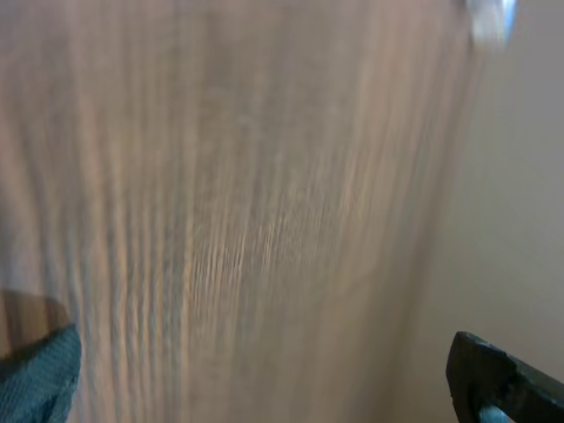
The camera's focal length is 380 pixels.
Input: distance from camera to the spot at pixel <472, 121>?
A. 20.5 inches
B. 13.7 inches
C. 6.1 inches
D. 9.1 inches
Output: A.
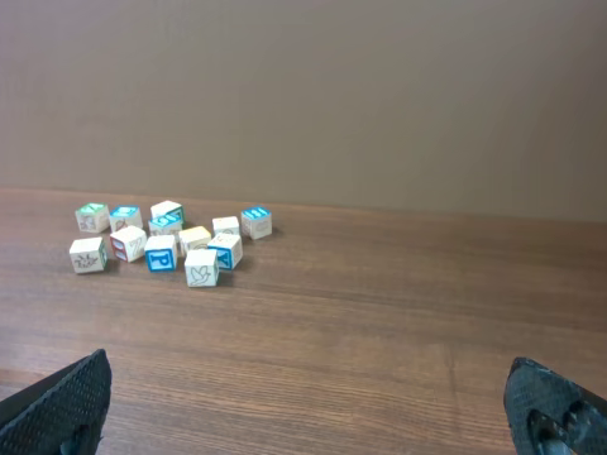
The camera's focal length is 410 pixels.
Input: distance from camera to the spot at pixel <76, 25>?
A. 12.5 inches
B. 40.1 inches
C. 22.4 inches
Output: C.
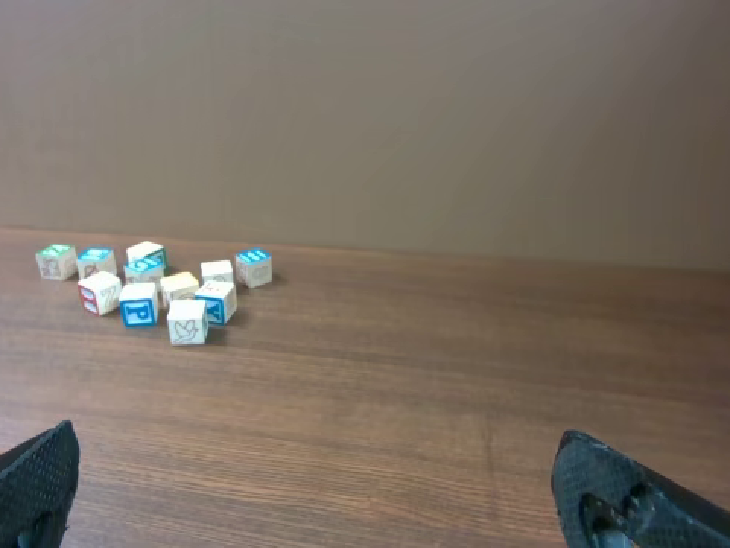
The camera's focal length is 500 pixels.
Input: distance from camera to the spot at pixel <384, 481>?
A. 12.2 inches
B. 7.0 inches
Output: A.
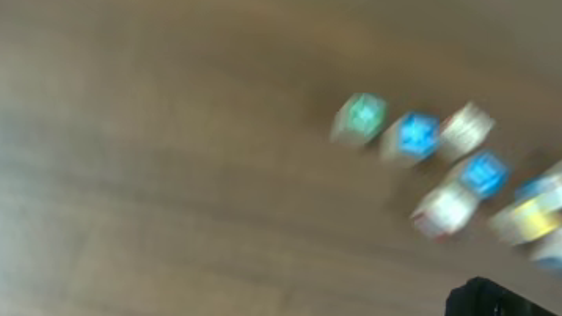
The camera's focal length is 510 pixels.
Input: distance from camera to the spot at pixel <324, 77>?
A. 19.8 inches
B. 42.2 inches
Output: A.
